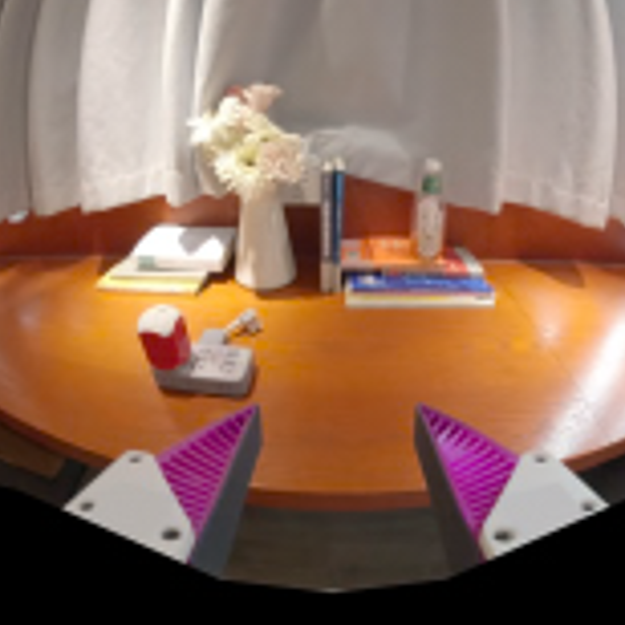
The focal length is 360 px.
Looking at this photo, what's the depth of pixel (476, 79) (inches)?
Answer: 20.1 inches
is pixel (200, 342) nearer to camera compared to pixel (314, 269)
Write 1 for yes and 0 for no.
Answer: 1
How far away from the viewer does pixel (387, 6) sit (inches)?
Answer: 20.4 inches
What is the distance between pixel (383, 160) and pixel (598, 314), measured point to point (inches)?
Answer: 23.1 inches
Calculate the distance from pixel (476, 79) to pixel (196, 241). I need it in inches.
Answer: 27.0 inches
